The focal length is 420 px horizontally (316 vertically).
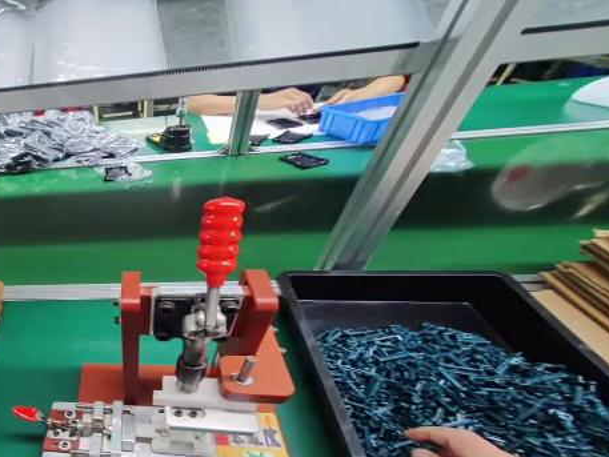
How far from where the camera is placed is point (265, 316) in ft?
1.12

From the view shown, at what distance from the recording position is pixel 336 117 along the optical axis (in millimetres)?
1311

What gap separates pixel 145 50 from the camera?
458 mm

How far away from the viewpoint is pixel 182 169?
1.27 metres

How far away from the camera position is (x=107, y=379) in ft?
1.40

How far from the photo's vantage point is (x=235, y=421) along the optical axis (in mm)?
343

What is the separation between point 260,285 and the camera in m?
0.34

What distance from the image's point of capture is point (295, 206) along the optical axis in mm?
1796

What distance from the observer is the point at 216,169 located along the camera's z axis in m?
1.25
